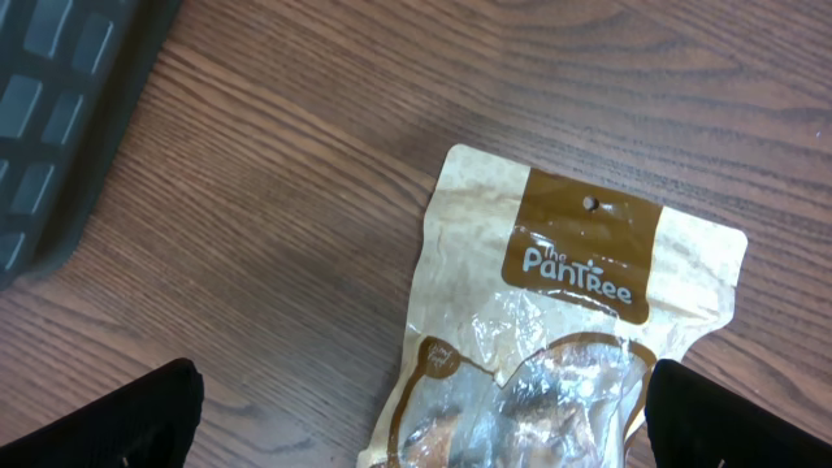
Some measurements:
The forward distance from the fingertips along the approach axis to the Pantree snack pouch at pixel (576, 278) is 0.099 m.
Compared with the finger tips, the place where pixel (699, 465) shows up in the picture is lower.
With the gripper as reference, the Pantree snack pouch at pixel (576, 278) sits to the right.
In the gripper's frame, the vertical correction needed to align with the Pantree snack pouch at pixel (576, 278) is 0.034 m down.
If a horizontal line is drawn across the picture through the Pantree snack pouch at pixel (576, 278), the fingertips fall below it.
